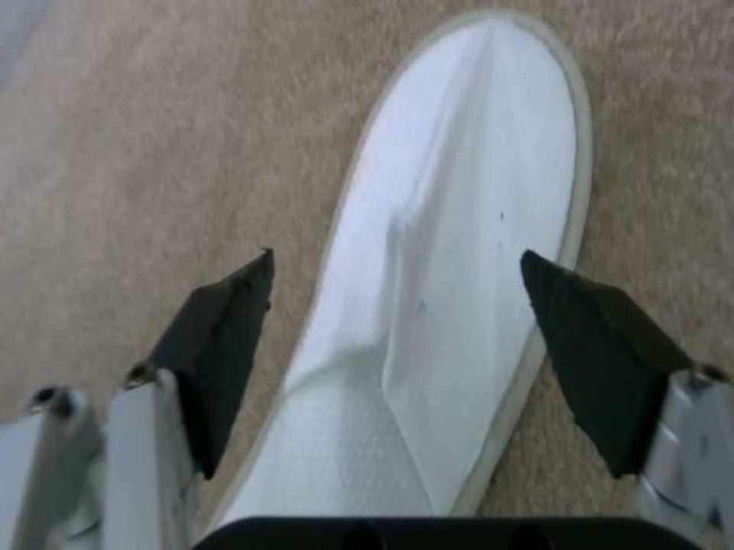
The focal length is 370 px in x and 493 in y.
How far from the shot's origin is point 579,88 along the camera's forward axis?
0.565ft

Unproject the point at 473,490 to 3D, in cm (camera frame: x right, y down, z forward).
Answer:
(4.0, 6.2, 14.0)

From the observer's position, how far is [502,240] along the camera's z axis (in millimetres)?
164

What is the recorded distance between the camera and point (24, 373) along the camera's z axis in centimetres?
27.4

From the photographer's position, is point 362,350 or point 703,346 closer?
point 703,346

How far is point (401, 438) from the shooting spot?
15.6 centimetres

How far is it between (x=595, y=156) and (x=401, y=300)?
96mm

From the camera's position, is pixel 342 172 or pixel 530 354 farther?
pixel 342 172

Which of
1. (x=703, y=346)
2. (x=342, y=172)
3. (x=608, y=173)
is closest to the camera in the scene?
(x=703, y=346)

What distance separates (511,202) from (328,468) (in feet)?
0.39

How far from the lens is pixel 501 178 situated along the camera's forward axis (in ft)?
0.57

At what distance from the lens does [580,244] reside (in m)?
0.15

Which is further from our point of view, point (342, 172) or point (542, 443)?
point (342, 172)

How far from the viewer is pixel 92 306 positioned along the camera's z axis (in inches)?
10.44

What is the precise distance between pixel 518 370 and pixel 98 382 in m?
0.24

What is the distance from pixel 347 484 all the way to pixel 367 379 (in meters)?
0.03

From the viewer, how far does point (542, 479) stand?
136 mm

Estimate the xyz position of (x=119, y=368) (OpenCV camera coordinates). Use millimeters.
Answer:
(-152, 45, 228)

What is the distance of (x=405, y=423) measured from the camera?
15.6cm

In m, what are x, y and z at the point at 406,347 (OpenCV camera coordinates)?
(0.018, 0.025, 0.165)

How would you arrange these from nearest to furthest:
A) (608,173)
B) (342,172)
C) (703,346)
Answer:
(703,346)
(608,173)
(342,172)

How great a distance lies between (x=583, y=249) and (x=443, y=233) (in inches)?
2.27

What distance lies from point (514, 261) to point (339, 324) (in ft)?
0.27
